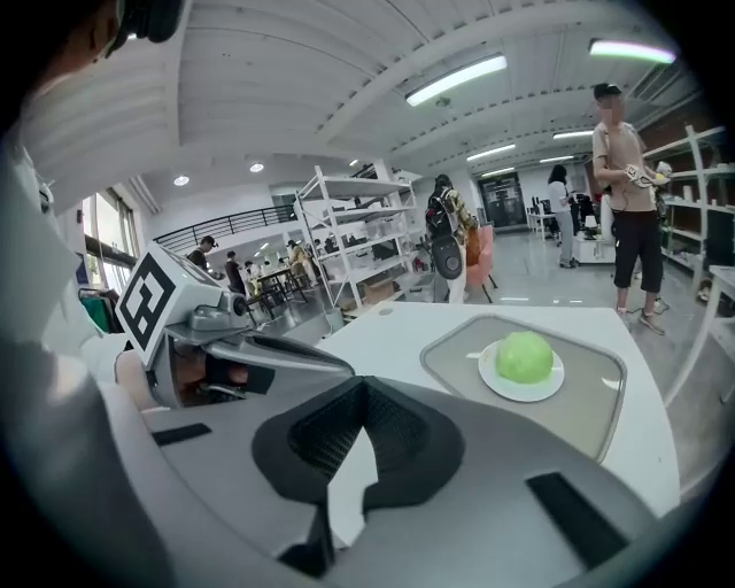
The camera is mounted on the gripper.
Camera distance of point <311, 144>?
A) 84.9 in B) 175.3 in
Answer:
A)
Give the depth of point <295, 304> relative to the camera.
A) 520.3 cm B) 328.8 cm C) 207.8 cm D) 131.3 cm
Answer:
B)
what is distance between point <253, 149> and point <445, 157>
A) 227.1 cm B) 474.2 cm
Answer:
B)
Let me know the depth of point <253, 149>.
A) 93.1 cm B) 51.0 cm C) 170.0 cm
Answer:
C)
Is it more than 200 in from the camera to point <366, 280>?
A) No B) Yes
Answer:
A)
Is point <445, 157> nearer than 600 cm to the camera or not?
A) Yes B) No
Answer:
A)
